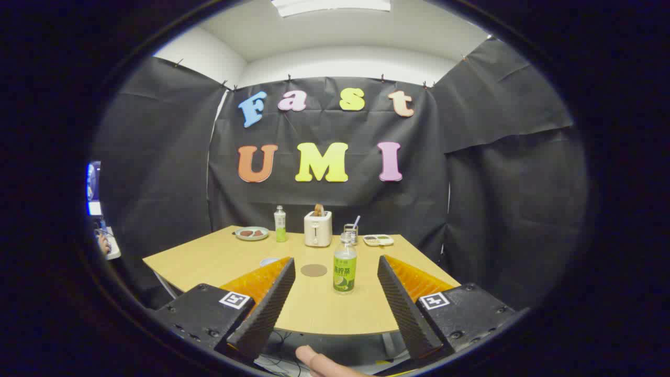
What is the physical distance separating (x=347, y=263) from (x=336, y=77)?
145.9cm

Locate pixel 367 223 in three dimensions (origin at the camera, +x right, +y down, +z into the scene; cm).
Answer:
(18.1, 23.6, 108.8)

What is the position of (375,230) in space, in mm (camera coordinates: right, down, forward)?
(237, 296, 1089)

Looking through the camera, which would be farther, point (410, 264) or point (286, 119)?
point (286, 119)

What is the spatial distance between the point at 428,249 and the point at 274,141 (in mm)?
1458

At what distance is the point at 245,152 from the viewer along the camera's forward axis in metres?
1.073

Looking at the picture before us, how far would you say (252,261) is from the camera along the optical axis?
55.3 cm

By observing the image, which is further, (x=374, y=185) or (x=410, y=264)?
(x=374, y=185)

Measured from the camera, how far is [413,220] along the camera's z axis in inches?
42.55

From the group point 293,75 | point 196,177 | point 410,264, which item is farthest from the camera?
point 293,75

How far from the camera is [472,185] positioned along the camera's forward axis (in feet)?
2.641

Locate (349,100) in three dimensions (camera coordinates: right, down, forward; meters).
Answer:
(0.077, -0.783, 1.086)

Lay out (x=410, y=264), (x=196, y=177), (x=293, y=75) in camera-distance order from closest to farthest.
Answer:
(x=410, y=264) → (x=196, y=177) → (x=293, y=75)

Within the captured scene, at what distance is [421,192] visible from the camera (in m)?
1.082

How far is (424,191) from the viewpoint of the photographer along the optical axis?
3.542 ft

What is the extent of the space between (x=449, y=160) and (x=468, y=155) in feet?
0.666

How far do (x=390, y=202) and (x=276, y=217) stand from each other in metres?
0.719

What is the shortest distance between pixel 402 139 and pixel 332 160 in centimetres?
52.1

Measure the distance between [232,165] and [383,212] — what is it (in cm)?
116.4

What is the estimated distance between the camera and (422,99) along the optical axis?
1075 mm

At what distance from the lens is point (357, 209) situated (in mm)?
1084

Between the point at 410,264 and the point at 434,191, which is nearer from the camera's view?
the point at 410,264

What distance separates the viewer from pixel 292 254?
676 millimetres
